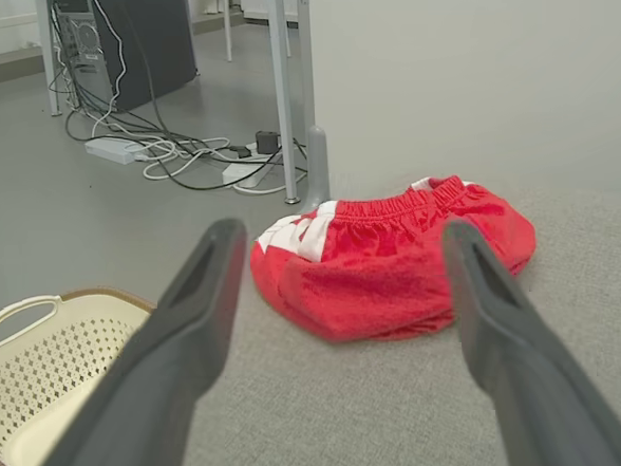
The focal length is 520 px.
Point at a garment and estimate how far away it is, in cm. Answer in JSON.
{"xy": [380, 268], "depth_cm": 29.7}
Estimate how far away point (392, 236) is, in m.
0.334
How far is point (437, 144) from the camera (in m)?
0.894
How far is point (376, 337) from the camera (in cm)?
31.3
